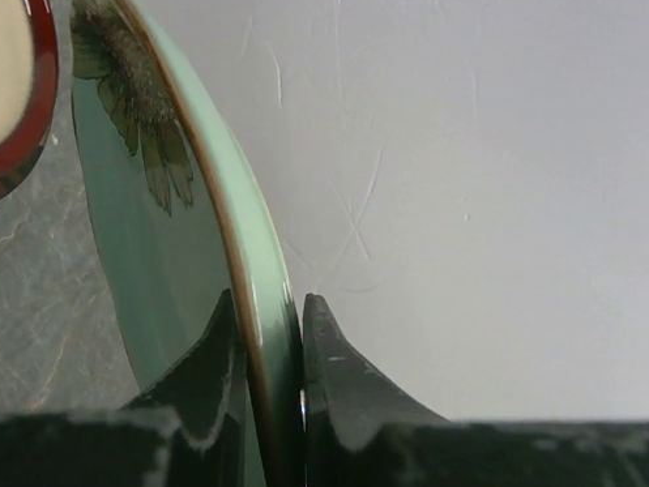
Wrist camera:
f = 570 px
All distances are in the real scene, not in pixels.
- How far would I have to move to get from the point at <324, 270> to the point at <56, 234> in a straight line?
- The estimated distance from the point at <56, 234> to the point at <324, 270> is 31.6 cm.
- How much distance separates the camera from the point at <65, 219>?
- Along the camera's viewing axis, the point at <65, 219> is 50.6 cm out.
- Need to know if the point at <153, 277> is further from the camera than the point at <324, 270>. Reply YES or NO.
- NO.
